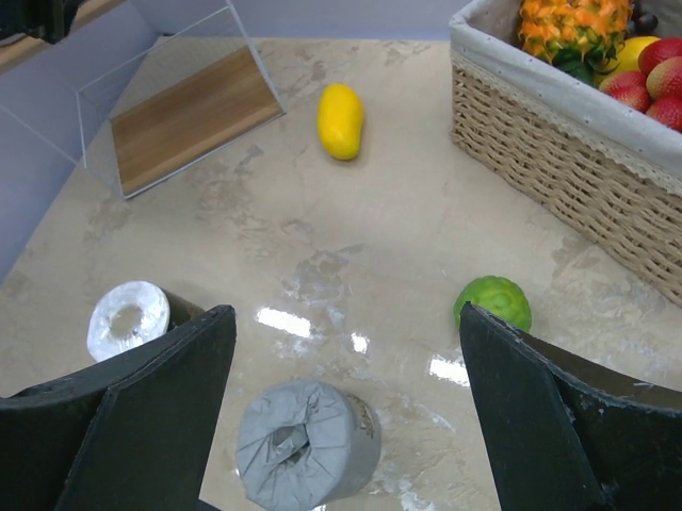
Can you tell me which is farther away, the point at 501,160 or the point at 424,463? the point at 501,160
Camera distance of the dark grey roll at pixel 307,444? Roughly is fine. 36 cm
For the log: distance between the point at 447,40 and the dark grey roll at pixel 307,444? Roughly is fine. 60 cm
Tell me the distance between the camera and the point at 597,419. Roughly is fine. 6 cm
